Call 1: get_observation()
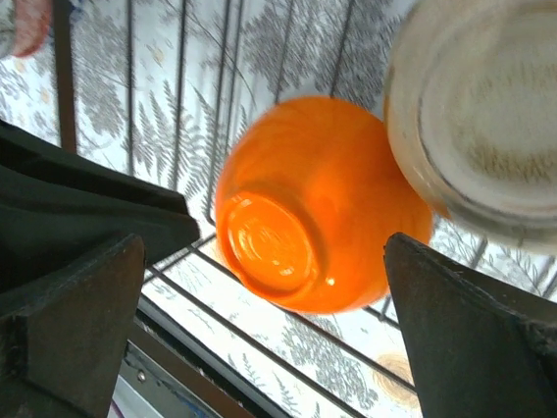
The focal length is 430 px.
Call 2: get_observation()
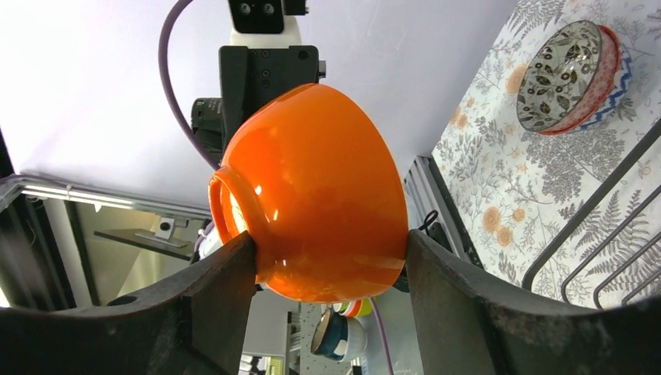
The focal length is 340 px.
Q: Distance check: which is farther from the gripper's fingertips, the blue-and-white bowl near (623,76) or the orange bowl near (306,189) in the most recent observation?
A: The blue-and-white bowl.
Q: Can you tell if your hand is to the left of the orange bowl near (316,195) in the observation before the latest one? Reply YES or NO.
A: YES.
